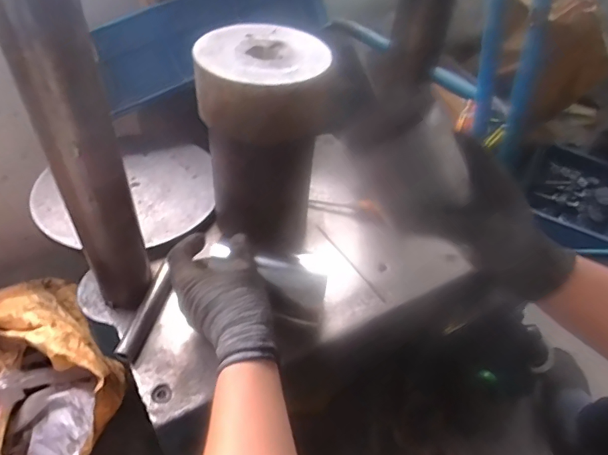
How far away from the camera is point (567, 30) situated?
3.516 ft

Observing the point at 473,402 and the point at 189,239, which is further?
the point at 473,402

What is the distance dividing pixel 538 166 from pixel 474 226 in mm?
1087

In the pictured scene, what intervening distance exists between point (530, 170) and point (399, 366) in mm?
801

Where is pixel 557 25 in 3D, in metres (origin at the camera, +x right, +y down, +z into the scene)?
(0.592, -0.470, 1.075)

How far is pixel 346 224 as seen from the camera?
681 mm

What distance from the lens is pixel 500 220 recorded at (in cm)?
37.0

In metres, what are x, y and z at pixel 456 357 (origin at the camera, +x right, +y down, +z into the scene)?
(0.279, 0.239, 0.811)

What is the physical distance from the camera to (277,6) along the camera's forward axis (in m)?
0.75

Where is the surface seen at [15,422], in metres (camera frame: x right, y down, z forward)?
(-0.497, 0.337, 0.763)

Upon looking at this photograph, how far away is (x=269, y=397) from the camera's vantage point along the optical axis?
1.233 feet

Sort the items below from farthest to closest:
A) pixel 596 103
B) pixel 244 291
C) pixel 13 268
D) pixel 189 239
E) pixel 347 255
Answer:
pixel 596 103
pixel 13 268
pixel 347 255
pixel 189 239
pixel 244 291

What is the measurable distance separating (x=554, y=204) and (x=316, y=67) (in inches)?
43.38

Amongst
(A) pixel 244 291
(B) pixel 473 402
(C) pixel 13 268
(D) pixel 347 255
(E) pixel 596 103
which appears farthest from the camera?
(E) pixel 596 103

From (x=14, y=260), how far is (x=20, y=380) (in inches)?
17.45

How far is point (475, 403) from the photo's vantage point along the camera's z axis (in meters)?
0.82

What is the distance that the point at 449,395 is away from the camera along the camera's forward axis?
0.82 m

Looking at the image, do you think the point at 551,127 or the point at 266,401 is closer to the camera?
the point at 266,401

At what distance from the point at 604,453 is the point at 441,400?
0.26 meters

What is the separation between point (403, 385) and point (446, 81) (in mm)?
546

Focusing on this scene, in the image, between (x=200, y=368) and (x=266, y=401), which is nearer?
(x=266, y=401)

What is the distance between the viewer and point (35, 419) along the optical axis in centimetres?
80.2

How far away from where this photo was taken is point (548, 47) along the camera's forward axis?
114.8 cm
